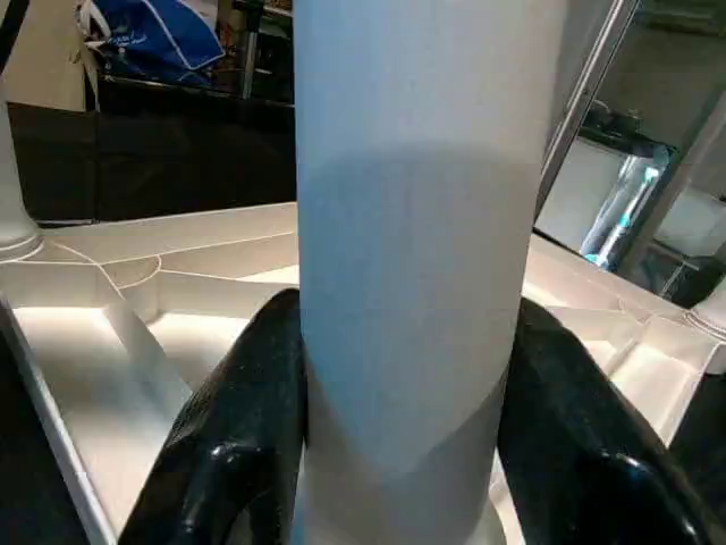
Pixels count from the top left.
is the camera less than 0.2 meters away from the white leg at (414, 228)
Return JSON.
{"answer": true}
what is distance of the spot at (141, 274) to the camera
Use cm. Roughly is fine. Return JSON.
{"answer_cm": 31}
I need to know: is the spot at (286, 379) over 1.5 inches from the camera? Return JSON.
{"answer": true}
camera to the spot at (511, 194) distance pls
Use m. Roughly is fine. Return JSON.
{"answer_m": 0.07}
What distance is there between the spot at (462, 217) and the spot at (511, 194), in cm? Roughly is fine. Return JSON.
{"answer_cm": 1}
